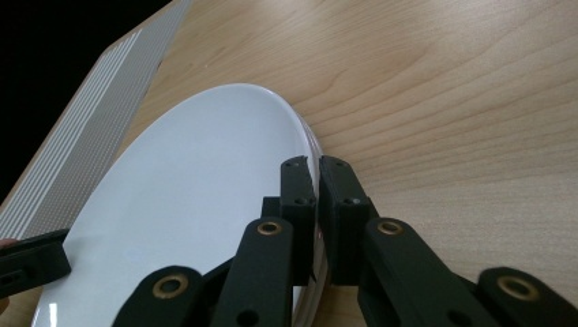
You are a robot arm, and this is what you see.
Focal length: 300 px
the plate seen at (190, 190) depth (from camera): 19.2 cm
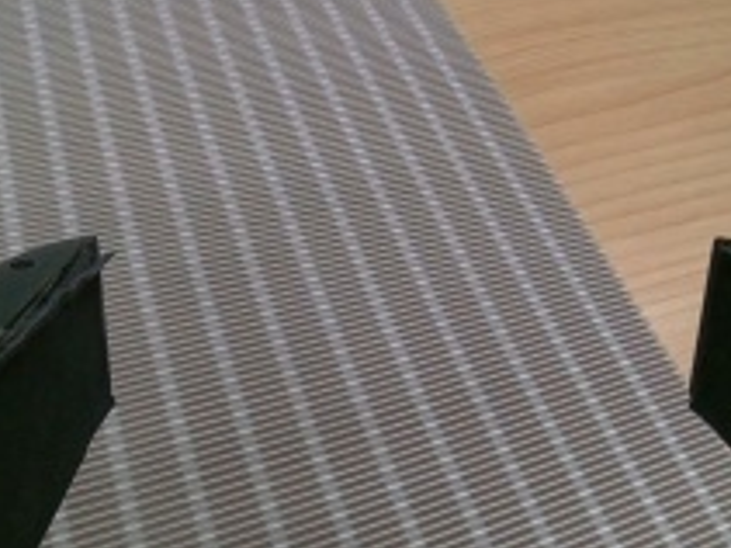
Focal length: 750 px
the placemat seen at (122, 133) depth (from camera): 19.2 cm
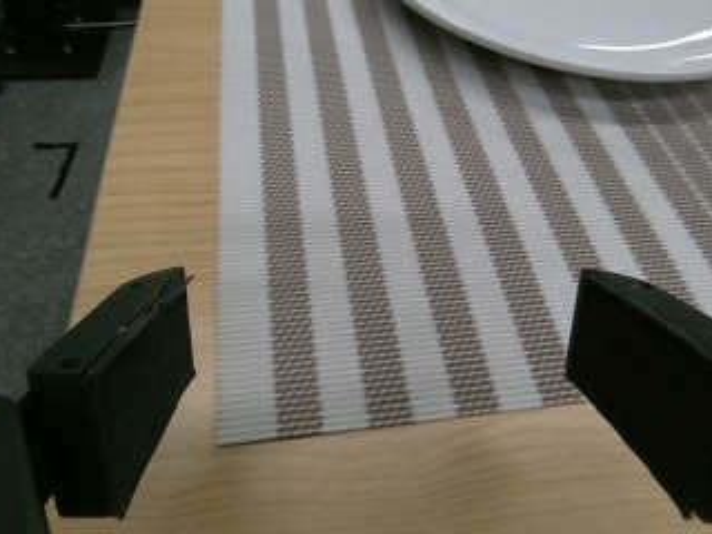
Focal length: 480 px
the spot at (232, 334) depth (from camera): 13.3 cm
